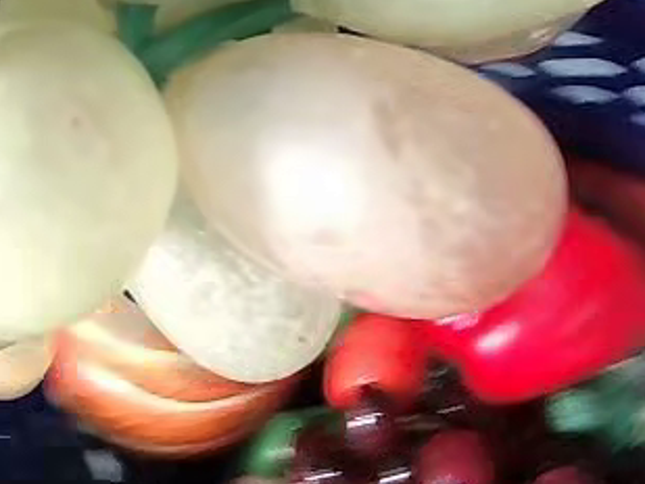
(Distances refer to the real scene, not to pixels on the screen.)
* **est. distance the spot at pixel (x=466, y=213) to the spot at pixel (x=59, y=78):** 2 inches
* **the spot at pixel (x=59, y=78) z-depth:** 3 inches
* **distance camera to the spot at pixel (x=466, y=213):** 3 inches
